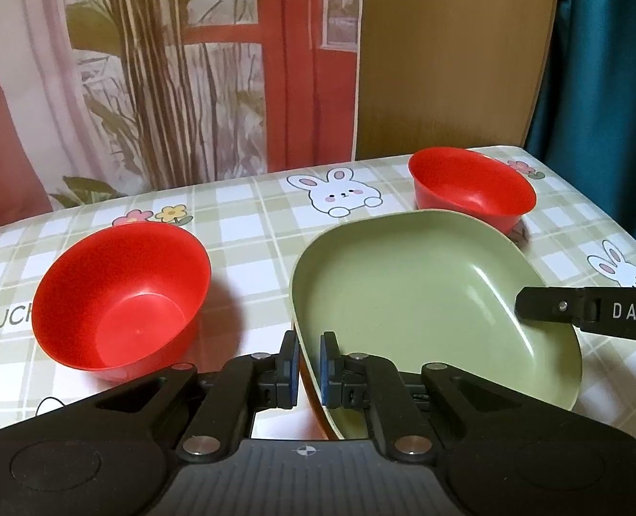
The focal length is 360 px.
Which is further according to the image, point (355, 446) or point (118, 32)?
point (118, 32)

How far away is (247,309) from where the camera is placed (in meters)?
0.245

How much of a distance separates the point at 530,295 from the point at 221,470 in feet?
0.613

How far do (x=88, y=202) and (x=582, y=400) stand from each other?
53.7cm

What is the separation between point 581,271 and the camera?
27.6 centimetres

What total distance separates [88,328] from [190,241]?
98mm

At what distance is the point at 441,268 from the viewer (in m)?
0.212

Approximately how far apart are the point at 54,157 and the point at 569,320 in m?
0.490

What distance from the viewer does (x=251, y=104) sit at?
0.360 metres

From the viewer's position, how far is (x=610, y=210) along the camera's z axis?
0.416 meters

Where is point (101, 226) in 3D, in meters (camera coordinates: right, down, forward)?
(-0.213, -0.031, 0.307)

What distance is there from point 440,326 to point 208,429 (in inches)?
6.20

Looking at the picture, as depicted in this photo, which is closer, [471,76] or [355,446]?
[355,446]

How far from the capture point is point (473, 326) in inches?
7.59

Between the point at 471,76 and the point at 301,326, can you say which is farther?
the point at 471,76

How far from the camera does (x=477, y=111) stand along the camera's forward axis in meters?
0.464

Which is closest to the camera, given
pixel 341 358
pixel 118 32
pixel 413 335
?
pixel 341 358

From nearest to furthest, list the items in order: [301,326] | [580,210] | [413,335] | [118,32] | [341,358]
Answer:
[341,358], [301,326], [413,335], [118,32], [580,210]

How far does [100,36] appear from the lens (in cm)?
25.0

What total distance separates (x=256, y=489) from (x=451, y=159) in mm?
343

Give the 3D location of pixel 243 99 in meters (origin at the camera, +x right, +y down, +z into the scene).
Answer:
(-0.079, -0.171, 0.354)

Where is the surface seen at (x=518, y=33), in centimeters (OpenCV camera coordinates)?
(28.7, -31.5, 37.4)

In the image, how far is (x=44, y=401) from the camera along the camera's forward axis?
0.566 feet
